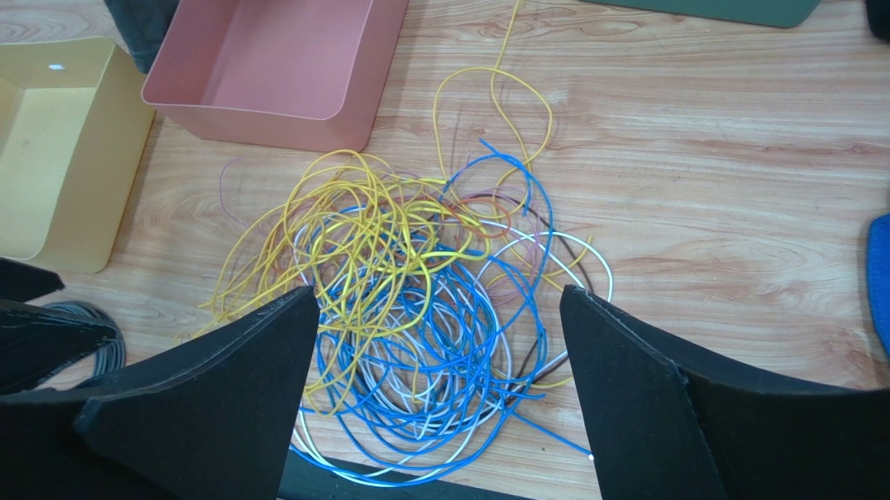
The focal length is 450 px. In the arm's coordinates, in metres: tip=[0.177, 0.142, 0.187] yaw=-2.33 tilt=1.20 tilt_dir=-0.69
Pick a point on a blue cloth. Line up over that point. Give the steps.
Blue cloth: pixel (879, 235)
Spot straight below the gripper: (484, 346)
Error right in the picture ≈ 0.252 m
Error up in the picture ≈ 0.064 m
Picture right, in the arm's axes = (cos(yaw), sin(yaw)) = (cos(-2.33), sin(-2.33)) = (-0.688, -0.725)
Picture up, in the arm's axes = (-sin(yaw), cos(yaw)) = (0.725, -0.688)
Move = error right · picture right + error up · picture up = 0.252 · (-0.688, -0.725) + 0.064 · (0.725, -0.688) = (-0.127, -0.227) m
Goal = tip + move = (0.177, 0.142) + (-0.127, -0.227) = (0.050, -0.085) m
Distance to move = √((-0.127)² + (-0.227)²) = 0.260 m
Lined up before the move (within 0.02 m)? 0.260 ≥ 0.02, so no
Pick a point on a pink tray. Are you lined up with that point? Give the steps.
Pink tray: pixel (267, 77)
Spot straight below the gripper: (484, 346)
Error right in the picture ≈ -0.196 m
Error up in the picture ≈ 0.253 m
Picture right, in the arm's axes = (cos(yaw), sin(yaw)) = (cos(-2.33), sin(-2.33)) = (-0.688, -0.725)
Picture up, in the arm's axes = (-sin(yaw), cos(yaw)) = (0.725, -0.688)
Move = error right · picture right + error up · picture up = -0.196 · (-0.688, -0.725) + 0.253 · (0.725, -0.688) = (0.318, -0.032) m
Goal = tip + move = (0.177, 0.142) + (0.318, -0.032) = (0.495, 0.110) m
Distance to move = √(0.318² + (-0.032)²) = 0.320 m
Lined up (within 0.02 m)? 0.320 ≥ 0.02, so no
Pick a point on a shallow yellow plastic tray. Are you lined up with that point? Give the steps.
Shallow yellow plastic tray: pixel (78, 150)
Spot straight below the gripper: (484, 346)
Error right in the picture ≈ -0.321 m
Error up in the picture ≈ 0.159 m
Picture right, in the arm's axes = (cos(yaw), sin(yaw)) = (cos(-2.33), sin(-2.33)) = (-0.688, -0.725)
Picture up, in the arm's axes = (-sin(yaw), cos(yaw)) = (0.725, -0.688)
Move = error right · picture right + error up · picture up = -0.321 · (-0.688, -0.725) + 0.159 · (0.725, -0.688) = (0.336, 0.123) m
Goal = tip + move = (0.177, 0.142) + (0.336, 0.123) = (0.513, 0.265) m
Distance to move = √(0.336² + 0.123²) = 0.358 m
Lined up (within 0.02 m)? 0.358 ≥ 0.02, so no
